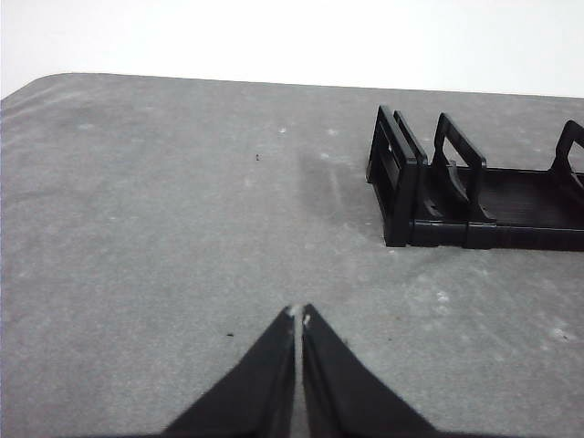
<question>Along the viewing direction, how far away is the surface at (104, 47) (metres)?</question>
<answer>0.666 metres</answer>
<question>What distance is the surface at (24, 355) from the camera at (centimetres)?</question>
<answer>23.7 centimetres</answer>
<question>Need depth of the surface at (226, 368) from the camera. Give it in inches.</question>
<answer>9.4 inches</answer>
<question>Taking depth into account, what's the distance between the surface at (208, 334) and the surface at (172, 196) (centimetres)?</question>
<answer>16.9 centimetres</answer>
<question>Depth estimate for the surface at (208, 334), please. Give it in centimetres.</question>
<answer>25.7 centimetres</answer>
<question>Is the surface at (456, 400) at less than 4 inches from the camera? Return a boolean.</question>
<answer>False</answer>
